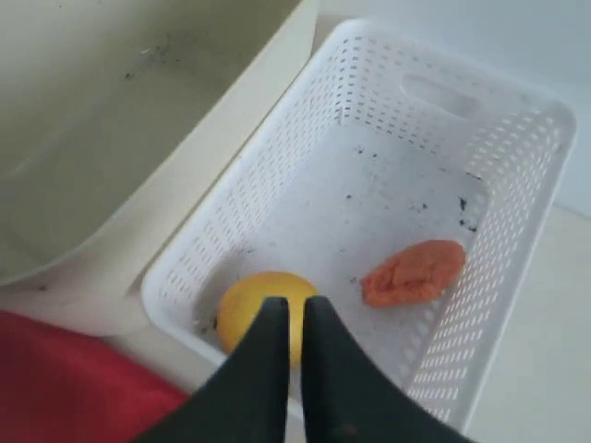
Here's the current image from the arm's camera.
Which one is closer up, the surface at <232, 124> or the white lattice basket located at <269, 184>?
The surface at <232, 124>.
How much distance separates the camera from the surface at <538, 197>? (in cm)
23 centimeters.
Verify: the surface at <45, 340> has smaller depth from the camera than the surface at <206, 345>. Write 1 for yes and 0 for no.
0
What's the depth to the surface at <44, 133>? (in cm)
33 centimeters.
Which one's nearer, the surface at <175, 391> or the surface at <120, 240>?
The surface at <120, 240>.
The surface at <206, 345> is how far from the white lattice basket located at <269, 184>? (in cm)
12 centimeters.
